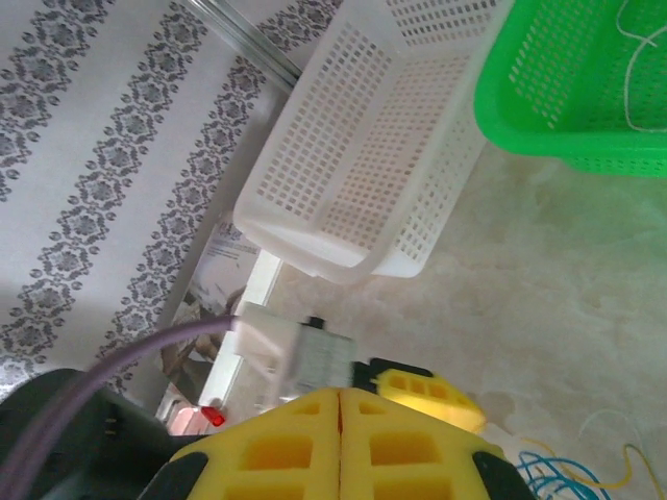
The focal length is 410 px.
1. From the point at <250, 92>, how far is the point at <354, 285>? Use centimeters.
~50.3 cm.
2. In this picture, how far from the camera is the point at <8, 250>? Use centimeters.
~56.7 cm.
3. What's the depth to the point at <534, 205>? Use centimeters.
~35.2 cm.
